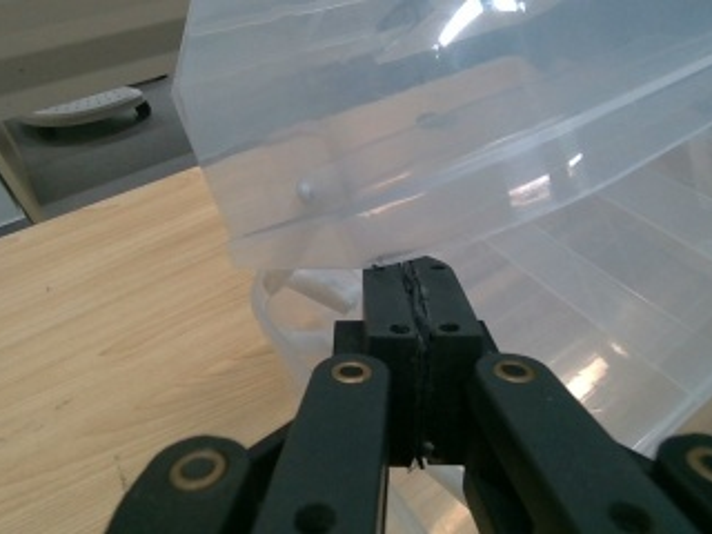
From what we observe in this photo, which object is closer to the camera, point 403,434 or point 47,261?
point 403,434

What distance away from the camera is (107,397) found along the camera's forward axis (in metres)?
0.30

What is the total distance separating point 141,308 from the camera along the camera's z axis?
355mm

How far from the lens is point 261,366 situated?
0.32 metres

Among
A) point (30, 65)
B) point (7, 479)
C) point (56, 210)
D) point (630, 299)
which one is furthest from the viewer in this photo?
point (56, 210)

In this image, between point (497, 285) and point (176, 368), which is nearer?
point (176, 368)

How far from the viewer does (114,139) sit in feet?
5.53

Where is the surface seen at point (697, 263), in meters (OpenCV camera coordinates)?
(0.259, -0.003, 0.366)

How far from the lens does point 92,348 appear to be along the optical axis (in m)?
0.33

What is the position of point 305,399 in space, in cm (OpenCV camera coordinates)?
(-0.7, 1.9, 6.8)

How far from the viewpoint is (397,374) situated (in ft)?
0.27

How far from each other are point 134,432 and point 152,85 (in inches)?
80.13

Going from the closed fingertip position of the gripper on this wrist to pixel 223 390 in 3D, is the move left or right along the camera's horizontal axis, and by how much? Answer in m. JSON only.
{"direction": "left", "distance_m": 0.094}

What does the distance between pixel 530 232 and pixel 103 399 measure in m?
0.33

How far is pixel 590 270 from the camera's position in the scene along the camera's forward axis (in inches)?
14.12

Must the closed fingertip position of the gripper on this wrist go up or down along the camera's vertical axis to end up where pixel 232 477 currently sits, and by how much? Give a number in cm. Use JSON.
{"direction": "down", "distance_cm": 1.8}

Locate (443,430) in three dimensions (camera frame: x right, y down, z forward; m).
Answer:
(0.015, 0.028, 0.083)

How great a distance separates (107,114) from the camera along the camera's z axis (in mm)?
1695

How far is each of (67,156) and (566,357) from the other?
5.804 ft

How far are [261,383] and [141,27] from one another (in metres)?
1.25

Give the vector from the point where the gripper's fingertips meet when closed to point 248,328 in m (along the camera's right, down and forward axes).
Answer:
(-0.086, 0.037, 0.228)

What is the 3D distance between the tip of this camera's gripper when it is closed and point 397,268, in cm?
1.1

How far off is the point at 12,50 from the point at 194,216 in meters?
1.03

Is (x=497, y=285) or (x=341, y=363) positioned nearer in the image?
(x=341, y=363)

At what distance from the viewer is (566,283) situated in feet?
1.15

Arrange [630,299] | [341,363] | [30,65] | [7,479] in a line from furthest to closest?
[30,65]
[630,299]
[7,479]
[341,363]

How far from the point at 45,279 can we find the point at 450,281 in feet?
1.26
